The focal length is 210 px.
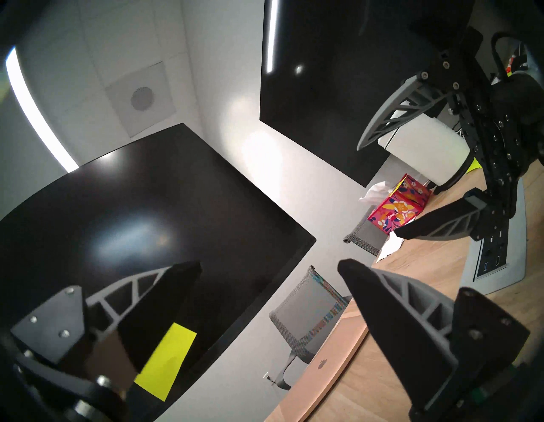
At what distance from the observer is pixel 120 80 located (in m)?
1.493

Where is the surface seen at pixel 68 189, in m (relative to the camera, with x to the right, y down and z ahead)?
(-0.306, -0.031, 0.260)

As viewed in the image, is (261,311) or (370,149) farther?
(261,311)

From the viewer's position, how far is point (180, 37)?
1.615m

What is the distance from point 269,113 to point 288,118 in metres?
0.176

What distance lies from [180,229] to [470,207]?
1.073ft

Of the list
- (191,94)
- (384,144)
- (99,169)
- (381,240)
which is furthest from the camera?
(191,94)

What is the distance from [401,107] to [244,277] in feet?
0.833

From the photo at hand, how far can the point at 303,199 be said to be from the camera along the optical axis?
2.442 metres

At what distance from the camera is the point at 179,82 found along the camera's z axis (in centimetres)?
197.1

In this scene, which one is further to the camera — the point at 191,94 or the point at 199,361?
the point at 191,94

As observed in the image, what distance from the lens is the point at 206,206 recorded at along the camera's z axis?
0.321 meters

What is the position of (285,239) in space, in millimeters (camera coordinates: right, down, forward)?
(24, 48, 328)

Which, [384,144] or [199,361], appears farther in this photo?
[384,144]

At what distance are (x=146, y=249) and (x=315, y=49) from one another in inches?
46.75

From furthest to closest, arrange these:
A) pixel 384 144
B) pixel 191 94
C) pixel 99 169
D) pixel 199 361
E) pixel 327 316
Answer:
pixel 191 94
pixel 327 316
pixel 384 144
pixel 99 169
pixel 199 361

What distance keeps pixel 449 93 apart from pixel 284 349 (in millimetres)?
2483

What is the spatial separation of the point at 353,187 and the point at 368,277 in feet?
6.663

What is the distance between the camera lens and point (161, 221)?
28.4cm

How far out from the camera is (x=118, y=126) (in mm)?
1754

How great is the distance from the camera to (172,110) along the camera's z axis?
2137mm

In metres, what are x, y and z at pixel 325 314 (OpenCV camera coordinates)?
(0.309, 0.591, 1.126)

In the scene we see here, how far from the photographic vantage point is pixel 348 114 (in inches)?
42.91
